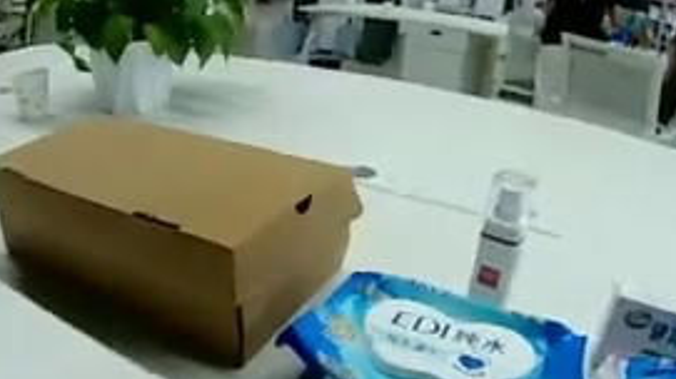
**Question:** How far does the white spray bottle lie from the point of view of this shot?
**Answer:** 34.6 cm from the camera.

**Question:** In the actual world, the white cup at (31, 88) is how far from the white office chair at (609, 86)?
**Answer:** About 203.3 cm apart.

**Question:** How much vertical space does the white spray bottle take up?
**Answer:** It stands 11.9 cm high.

